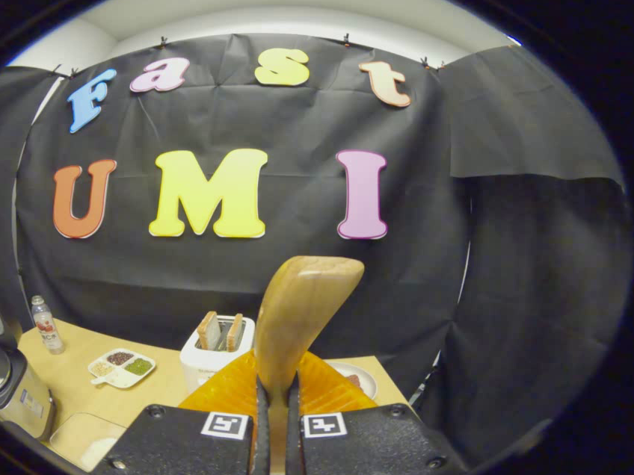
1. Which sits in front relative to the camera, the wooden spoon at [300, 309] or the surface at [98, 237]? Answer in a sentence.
It looks like the wooden spoon at [300, 309] is nearer.
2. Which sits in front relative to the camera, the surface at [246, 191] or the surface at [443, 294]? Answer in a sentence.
It looks like the surface at [246, 191] is nearer.
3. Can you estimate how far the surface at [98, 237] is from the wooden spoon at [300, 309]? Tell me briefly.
approx 797 mm
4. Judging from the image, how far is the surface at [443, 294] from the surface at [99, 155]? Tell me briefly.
Straight line: 1308 mm.
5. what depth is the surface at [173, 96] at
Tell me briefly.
552 mm or so.
